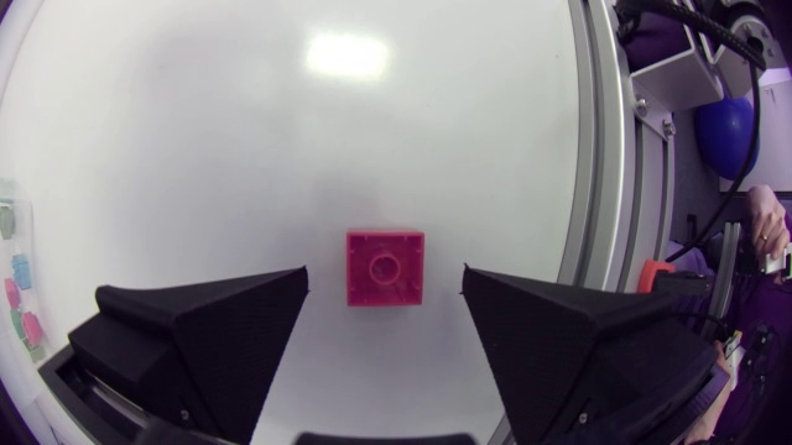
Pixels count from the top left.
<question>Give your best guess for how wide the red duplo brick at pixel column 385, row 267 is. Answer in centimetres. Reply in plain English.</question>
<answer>The span of the red duplo brick at pixel column 385, row 267 from edge to edge is 3.2cm.</answer>
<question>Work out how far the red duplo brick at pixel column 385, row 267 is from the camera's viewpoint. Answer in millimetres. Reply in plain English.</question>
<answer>The red duplo brick at pixel column 385, row 267 appears at a camera distance of 116mm.</answer>
